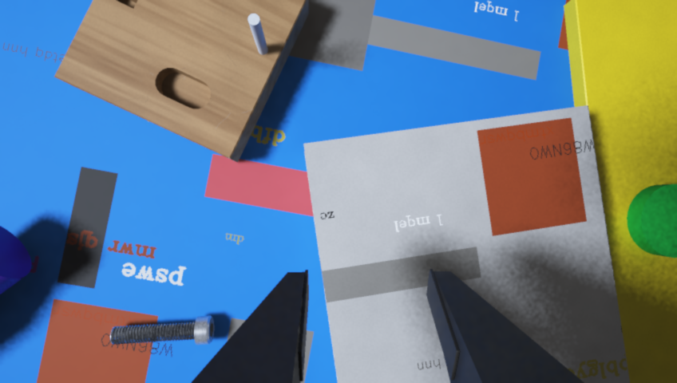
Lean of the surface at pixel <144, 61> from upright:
90 deg
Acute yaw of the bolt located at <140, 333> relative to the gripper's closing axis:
2 deg
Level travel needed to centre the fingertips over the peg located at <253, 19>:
9.5 cm
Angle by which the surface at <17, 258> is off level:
90 deg
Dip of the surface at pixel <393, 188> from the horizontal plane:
0 deg
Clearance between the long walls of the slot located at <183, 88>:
1.3 cm
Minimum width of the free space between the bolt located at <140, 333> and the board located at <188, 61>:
7.1 cm
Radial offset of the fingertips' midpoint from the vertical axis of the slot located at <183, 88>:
9.9 cm
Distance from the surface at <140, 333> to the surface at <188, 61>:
12.1 cm
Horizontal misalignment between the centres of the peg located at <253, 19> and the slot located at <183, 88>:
3.8 cm
